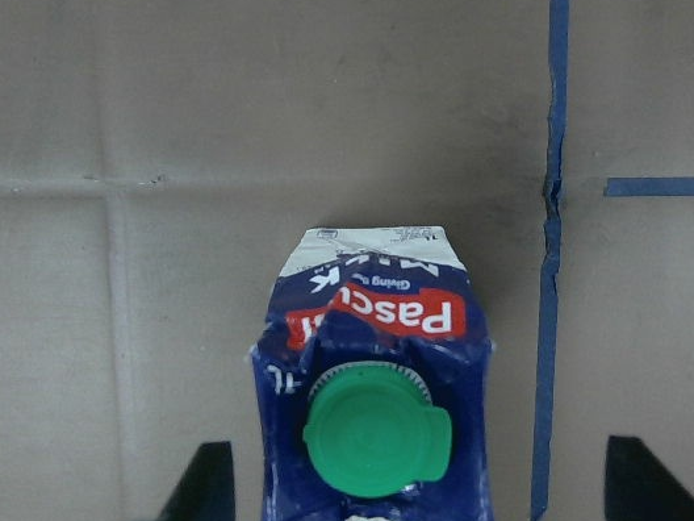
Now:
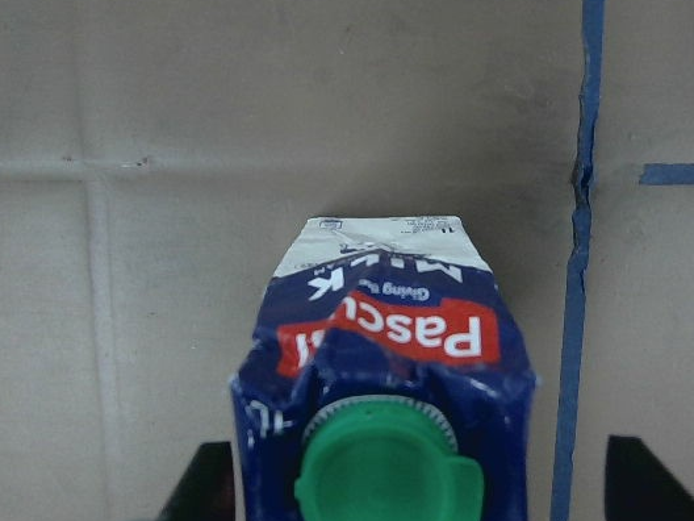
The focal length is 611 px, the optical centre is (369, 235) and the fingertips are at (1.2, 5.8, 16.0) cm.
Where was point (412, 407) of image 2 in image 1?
[395, 370]
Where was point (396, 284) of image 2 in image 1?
[383, 277]
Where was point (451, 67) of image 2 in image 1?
[433, 94]
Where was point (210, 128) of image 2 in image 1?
[218, 149]
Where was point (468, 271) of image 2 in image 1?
[444, 268]
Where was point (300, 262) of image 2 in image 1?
[301, 265]
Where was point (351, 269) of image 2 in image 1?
[346, 267]
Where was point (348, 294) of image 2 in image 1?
[344, 284]
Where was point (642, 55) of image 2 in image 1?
[602, 82]
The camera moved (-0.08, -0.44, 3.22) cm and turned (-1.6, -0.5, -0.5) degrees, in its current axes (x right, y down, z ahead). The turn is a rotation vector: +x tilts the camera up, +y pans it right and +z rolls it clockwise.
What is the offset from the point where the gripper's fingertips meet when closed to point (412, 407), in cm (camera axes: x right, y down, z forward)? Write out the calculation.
Same point in image 1: (395, 370)
Lens distortion: small
With the camera's turn undone = (395, 370) rotated by (1.6, 0.5, 0.5) degrees = (399, 353)
Shift in y = 353 - 407 = -54 px
Pixels from centre = 353 - 235 = 118 px
Depth = (focal length * move down - pixels from centre * move ahead) / shift = (611 * (-0.44) - 118 * 3.22) / (-54) = (-268.84 - 379.96) / (-54) = -648.8 / (-54) = 12.0 cm
Right of the camera = (x - centre x) * depth / focal length = (412 - 369) * 12.0 / 611 = 0.8 cm
Down from the camera = (y - centre y) * depth / focal length = (407 - 235) * 12.0 / 611 = 3.4 cm
Offset = (right, down, depth) - fingertips = (0.8, 3.4, 12.0) - (1.2, 5.8, 16.0) = (-0.4, -2.4, -4.0) cm
Is that point where the fingertips would close? no
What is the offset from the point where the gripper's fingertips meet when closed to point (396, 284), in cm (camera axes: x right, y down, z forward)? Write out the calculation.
Same point in image 1: (383, 277)
Lens distortion: small
With the camera's turn undone = (383, 277) rotated by (1.6, 0.5, 0.5) degrees = (388, 260)
Shift in y = 260 - 284 = -24 px
Pixels from centre = 260 - 235 = 25 px
Depth = (focal length * move down - pixels from centre * move ahead) / shift = (611 * (-0.44) - 25 * 3.22) / (-24) = (-268.84 - 80.5) / (-24) = -349.34 / (-24) = 14.6 cm
Right of the camera = (x - centre x) * depth / focal length = (396 - 369) * 14.6 / 611 = 0.6 cm
Down from the camera = (y - centre y) * depth / focal length = (284 - 235) * 14.6 / 611 = 1.2 cm
Offset = (right, down, depth) - fingertips = (0.6, 1.2, 14.6) - (1.2, 5.8, 16.0) = (-0.6, -4.6, -1.4) cm
Is that point where the fingertips would close? no
